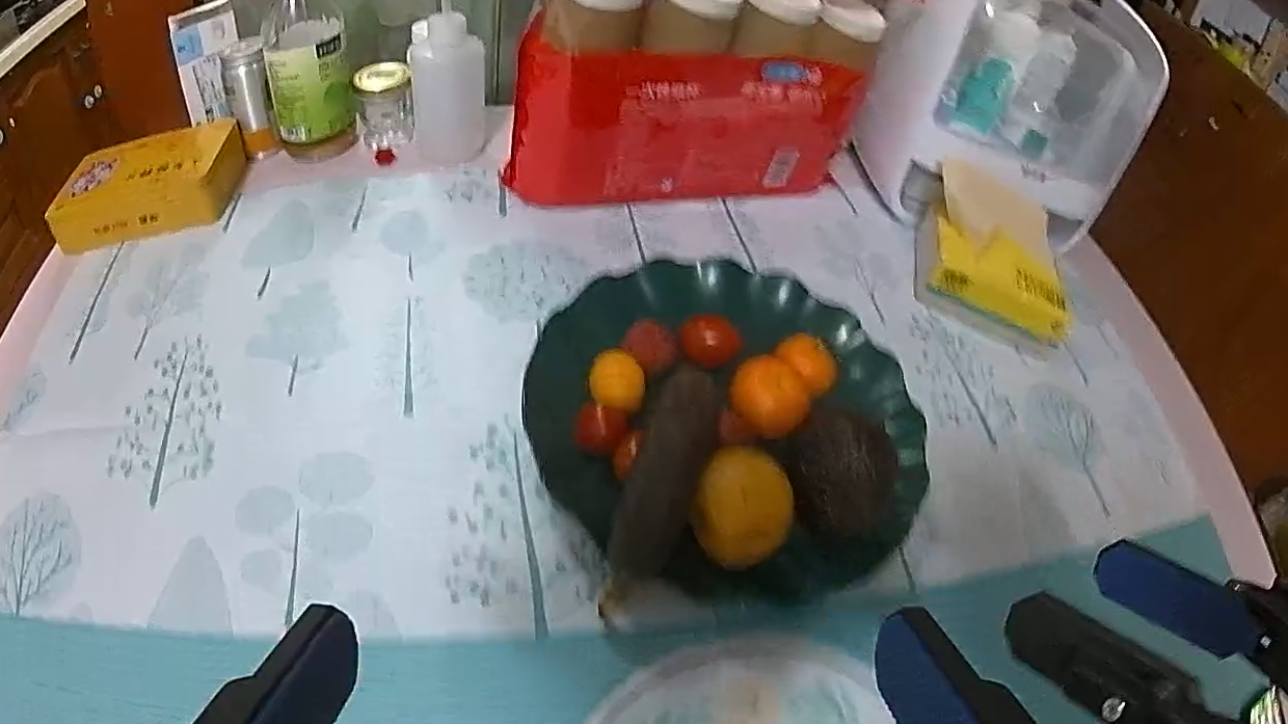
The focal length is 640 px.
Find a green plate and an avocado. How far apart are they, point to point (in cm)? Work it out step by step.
Green plate: at (771, 309), depth ≈ 41.7 cm
Avocado: at (840, 454), depth ≈ 30.8 cm
Difference in the image plane ≈ 9.5 cm
Depth difference = 41.7 − 30.8 = 10.9 cm
Total distance = √(difference in the image plane² + depth difference²) = √(9.5² + 10.9²) = 14.5 cm
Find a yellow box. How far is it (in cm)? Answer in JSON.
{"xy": [165, 182], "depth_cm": 39.7}
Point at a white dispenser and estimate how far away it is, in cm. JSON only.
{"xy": [1025, 70], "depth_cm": 44.1}
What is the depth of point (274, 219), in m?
0.446
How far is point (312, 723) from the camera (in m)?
0.088
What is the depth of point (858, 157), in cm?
59.0
